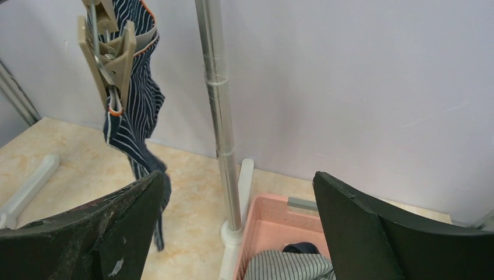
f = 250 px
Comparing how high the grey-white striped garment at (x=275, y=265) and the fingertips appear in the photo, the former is lower.
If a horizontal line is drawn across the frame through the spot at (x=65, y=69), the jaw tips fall below it.
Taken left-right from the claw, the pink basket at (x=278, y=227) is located 6.9 cm right.
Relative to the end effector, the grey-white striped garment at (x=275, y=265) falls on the right.
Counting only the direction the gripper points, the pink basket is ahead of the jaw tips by 11.8 cm.
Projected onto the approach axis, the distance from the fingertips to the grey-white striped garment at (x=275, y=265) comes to 2.0 cm.
